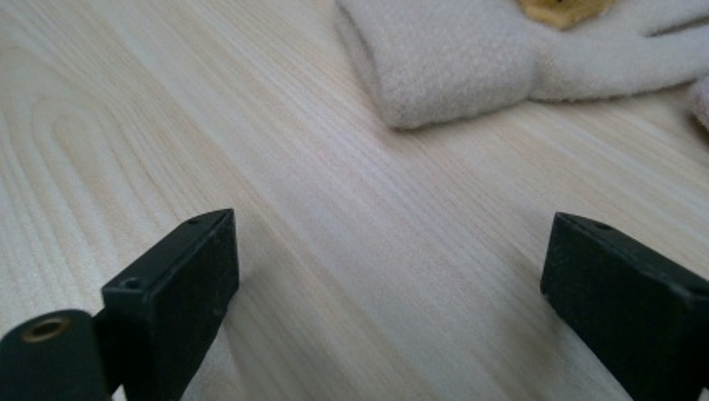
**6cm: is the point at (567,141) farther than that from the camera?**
yes

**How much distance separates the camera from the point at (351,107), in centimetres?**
Around 13.2cm.

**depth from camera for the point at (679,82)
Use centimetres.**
13.7cm.

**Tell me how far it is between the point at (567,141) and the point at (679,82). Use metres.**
Roughly 0.056m.

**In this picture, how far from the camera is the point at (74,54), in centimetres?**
I'd say 14.7cm.

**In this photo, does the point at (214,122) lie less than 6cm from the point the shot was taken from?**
no

